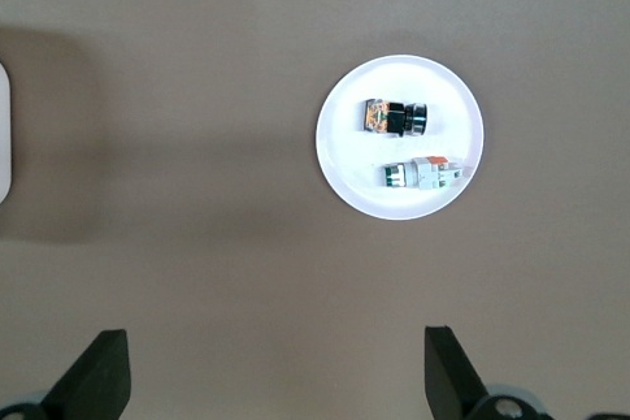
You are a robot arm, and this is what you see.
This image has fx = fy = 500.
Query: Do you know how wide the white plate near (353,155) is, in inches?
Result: 7.3 in
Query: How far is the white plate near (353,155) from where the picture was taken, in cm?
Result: 58.0 cm
